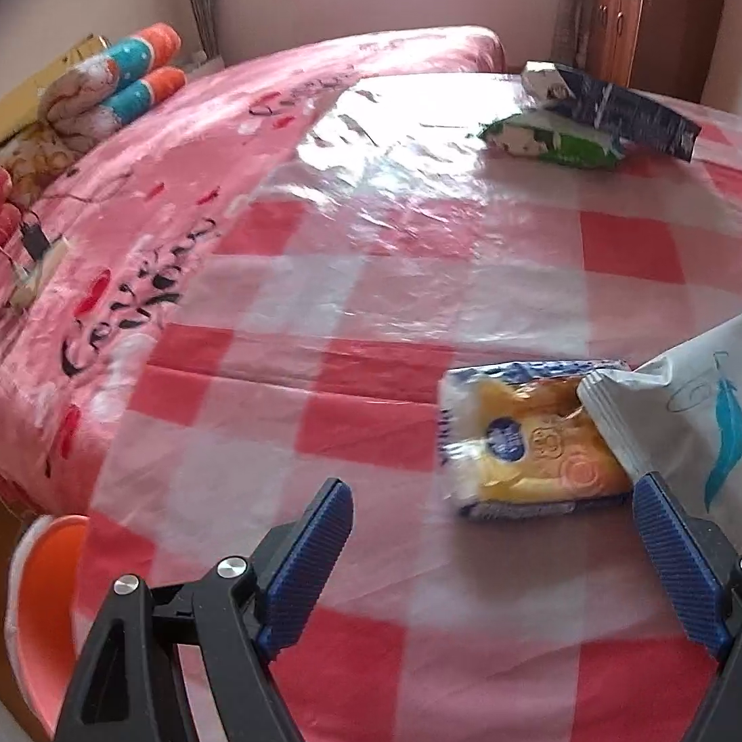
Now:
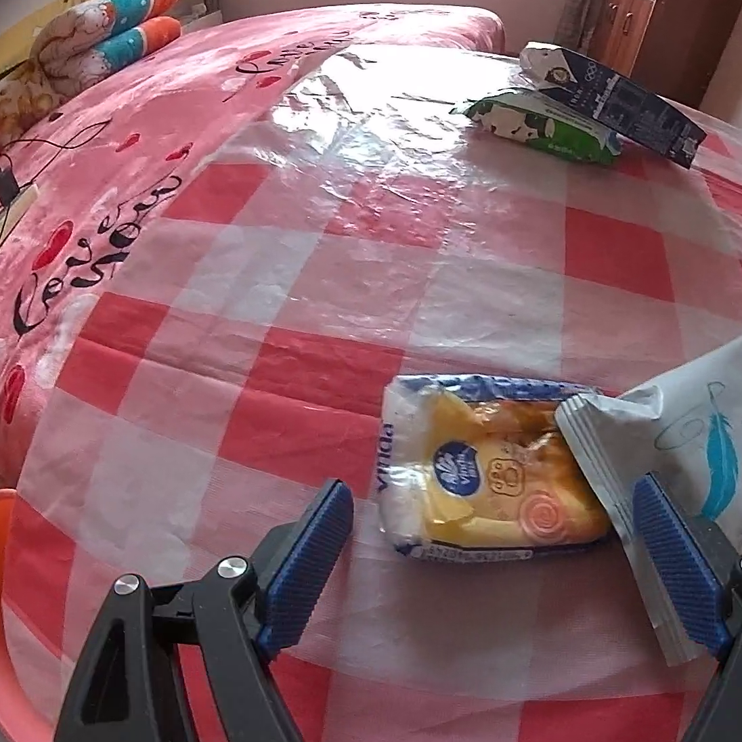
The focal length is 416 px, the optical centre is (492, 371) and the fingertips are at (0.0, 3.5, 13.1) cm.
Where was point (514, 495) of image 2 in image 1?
[555, 457]
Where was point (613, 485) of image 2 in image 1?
[631, 448]
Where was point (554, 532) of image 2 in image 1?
[591, 486]
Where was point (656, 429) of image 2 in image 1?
[667, 394]
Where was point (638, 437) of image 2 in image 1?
[652, 401]
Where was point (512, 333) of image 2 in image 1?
[545, 324]
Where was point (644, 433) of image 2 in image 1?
[656, 398]
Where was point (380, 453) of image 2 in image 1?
[439, 434]
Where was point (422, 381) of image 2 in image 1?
[470, 372]
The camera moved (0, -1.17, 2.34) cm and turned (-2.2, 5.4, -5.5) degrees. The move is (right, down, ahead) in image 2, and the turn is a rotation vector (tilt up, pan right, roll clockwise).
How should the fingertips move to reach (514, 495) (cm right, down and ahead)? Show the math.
In image 1: (555, 457)
Lens distortion: small
Corrected for the turn = (555, 457) rotated by (2.2, -5.4, 5.5) degrees = (507, 443)
Disparity in y = 443 - 495 = -52 px
Pixels from centre = 443 - 371 = 72 px
Depth = (focal length * move down - pixels from centre * move ahead) / disparity = (416 * (-1.17) - 72 * 2.34) / (-52) = (-486.72 - 168.48) / (-52) = -655.2 / (-52) = 12.6 cm
Right of the camera = (x - centre x) * depth / focal length = (514 - 492) * 12.6 / 416 = 0.7 cm
Down from the camera = (y - centre y) * depth / focal length = (495 - 371) * 12.6 / 416 = 3.8 cm
From the fingertips = (right, down, depth) - fingertips = (0.7, 3.8, 12.6) - (0.0, 3.5, 13.1) = (0.7, 0.3, -0.5) cm
Between the fingers? yes
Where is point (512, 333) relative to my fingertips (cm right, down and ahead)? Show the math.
In image 1: (545, 324)
Lens distortion: small
Corrected for the turn = (545, 324) rotated by (2.2, -5.4, 5.5) degrees = (511, 312)
Disparity in y = 312 - 333 = -21 px
Pixels from centre = 312 - 371 = -59 px
Depth = (focal length * move down - pixels from centre * move ahead) / disparity = (416 * (-1.17) - (-59) * 2.34) / (-21) = (-486.72 - (-138.06)) / (-21) = -348.66 / (-21) = 16.6 cm
Right of the camera = (x - centre x) * depth / focal length = (512 - 492) * 16.6 / 416 = 0.8 cm
Down from the camera = (y - centre y) * depth / focal length = (333 - 371) * 16.6 / 416 = -1.5 cm
From the fingertips = (right, down, depth) - fingertips = (0.8, -1.5, 16.6) - (0.0, 3.5, 13.1) = (0.8, -5.0, 3.5) cm
Between the fingers? no
